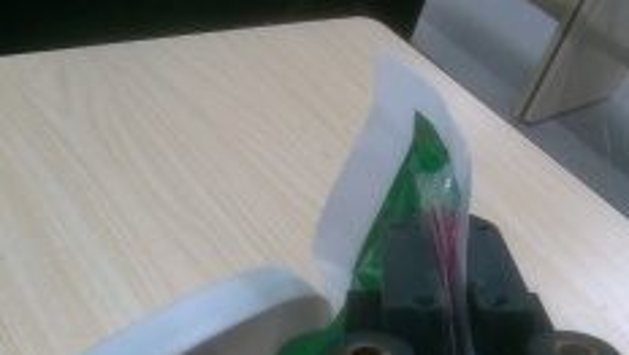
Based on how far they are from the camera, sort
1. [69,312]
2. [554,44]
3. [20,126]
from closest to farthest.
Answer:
[69,312] → [20,126] → [554,44]

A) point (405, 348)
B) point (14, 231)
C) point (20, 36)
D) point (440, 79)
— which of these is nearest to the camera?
point (405, 348)

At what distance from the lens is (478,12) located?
98.92 inches

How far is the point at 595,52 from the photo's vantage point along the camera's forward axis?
73.00 inches

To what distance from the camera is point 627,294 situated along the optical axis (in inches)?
16.54

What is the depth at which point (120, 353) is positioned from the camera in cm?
10.9

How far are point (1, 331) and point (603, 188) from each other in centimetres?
179.3

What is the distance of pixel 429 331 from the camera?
3.04 inches

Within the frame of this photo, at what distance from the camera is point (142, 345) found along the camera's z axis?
110 millimetres

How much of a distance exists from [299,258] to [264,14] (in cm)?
95.5

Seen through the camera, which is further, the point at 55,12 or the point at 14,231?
the point at 55,12

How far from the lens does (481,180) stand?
0.491 meters

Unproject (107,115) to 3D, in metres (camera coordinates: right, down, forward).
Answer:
(-0.147, -0.044, 0.445)

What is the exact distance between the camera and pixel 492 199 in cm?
47.3

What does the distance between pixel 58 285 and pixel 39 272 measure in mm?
14

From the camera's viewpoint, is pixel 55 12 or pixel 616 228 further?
pixel 55 12

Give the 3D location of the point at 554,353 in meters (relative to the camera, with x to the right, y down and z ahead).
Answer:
(0.028, 0.020, 0.065)

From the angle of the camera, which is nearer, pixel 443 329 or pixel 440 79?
pixel 443 329

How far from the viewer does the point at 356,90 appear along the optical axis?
54.9 centimetres

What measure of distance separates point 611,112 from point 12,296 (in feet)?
7.403

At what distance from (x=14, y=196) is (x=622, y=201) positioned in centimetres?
175.2

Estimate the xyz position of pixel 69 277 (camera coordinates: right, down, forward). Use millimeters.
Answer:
(-133, 56, 335)

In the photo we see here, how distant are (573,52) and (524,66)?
441 mm
